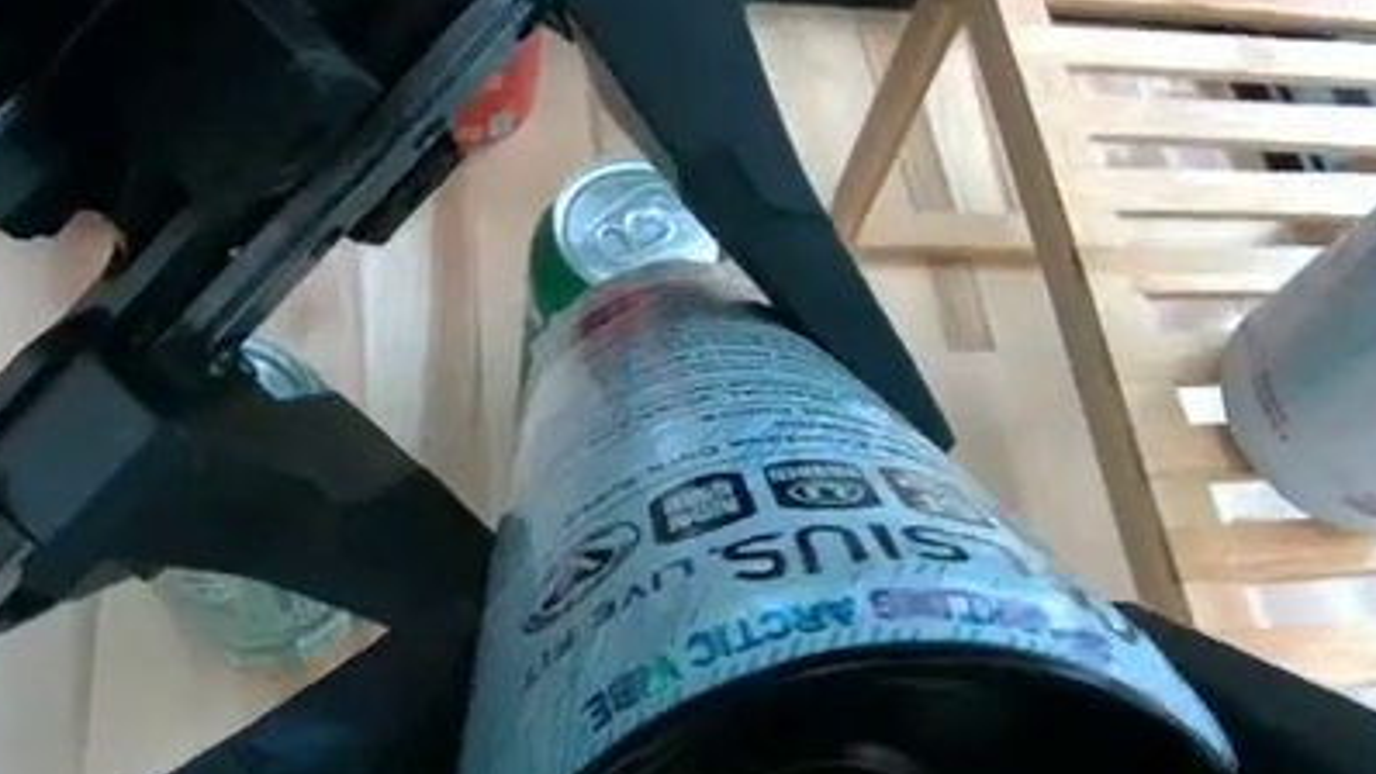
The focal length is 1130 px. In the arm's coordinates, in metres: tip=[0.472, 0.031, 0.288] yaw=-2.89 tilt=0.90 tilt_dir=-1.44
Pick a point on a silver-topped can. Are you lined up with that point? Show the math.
Silver-topped can: pixel (274, 630)
Where the gripper would land if it went straight down: (823, 658)
Gap right in the image ~ -0.107 m
Gap up in the image ~ 0.085 m
Image right, in the arm's axes = (cos(yaw), sin(yaw)) = (cos(-2.89), sin(-2.89)) = (-0.969, -0.249)
Image up, in the arm's axes = (-sin(yaw), cos(yaw)) = (0.249, -0.969)
Move = gap right * image right + gap up * image up = -0.107 * (-0.969, -0.249) + 0.085 * (0.249, -0.969) = (0.125, -0.056) m
New position = tip + move = (0.472, 0.031) + (0.125, -0.056) = (0.597, -0.025) m
Length of the move = sqrt(0.125**2 + (-0.056)**2) = 0.137 m
Lined up (within 0.02 m)? 0.137 >= 0.02, so no
